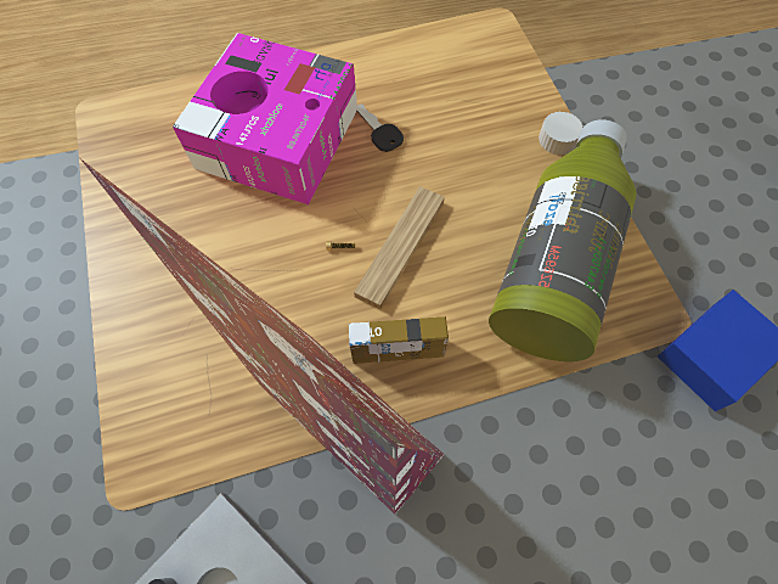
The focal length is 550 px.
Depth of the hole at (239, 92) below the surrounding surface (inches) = 0.8 inches
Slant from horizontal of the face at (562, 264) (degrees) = 7 degrees
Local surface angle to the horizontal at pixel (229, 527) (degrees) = 0 degrees
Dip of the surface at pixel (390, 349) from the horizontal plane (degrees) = 90 degrees
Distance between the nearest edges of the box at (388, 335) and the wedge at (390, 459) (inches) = 0.2 inches
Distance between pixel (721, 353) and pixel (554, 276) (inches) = 4.4 inches
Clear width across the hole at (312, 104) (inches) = 0.4 inches
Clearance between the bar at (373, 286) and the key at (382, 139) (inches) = 1.7 inches
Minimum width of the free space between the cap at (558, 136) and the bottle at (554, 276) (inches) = 0.4 inches
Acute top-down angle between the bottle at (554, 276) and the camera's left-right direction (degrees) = 67 degrees
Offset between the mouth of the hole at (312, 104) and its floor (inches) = 0.2 inches
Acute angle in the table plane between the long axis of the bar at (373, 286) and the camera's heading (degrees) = 29 degrees
